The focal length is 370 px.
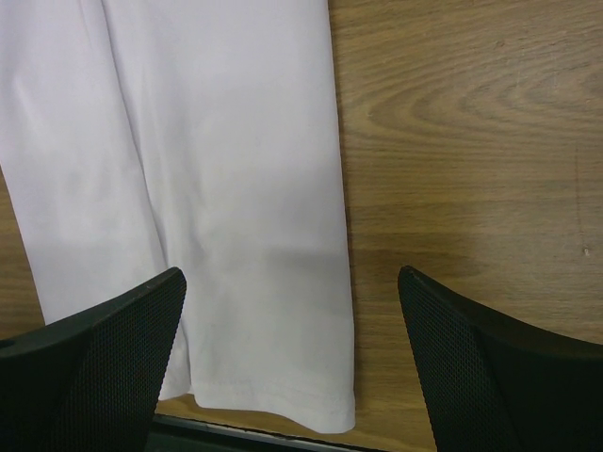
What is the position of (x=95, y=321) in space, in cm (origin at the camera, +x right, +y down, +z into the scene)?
(-5.2, 2.3, 9.1)

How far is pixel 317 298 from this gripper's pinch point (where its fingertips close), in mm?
55

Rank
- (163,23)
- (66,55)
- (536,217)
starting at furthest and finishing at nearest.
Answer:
1. (66,55)
2. (163,23)
3. (536,217)

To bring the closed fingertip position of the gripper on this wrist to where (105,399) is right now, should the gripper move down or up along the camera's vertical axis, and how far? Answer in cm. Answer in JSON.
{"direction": "down", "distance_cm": 2.3}

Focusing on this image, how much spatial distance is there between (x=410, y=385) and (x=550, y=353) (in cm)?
15.0

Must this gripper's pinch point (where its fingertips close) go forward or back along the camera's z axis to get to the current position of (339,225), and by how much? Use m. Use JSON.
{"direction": "forward", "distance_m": 0.040}

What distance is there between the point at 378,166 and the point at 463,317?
0.102 metres

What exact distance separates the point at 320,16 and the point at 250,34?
37 millimetres

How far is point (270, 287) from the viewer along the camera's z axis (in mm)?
207

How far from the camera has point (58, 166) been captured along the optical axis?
9.17 inches

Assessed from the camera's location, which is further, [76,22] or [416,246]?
[76,22]

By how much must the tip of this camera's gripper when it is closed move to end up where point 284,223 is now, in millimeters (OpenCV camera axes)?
(-5, -22, 49)

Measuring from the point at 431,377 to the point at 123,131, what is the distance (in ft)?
0.672

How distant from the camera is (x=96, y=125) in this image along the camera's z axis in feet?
0.719

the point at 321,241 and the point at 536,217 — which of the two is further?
the point at 321,241

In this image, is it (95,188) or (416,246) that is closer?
(416,246)

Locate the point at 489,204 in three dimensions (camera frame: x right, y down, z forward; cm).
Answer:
(8.5, -1.1, 16.8)

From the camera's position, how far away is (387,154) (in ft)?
0.580

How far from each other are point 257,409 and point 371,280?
105 mm

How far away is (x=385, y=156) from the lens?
17.7 cm

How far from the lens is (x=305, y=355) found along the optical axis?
20.5 cm

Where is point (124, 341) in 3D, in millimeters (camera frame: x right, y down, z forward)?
(-49, 31, 100)

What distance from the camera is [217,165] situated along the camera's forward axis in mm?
203

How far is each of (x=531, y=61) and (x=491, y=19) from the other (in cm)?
2.4

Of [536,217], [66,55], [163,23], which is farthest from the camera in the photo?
[66,55]

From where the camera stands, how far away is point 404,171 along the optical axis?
176mm

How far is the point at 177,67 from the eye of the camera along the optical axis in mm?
198
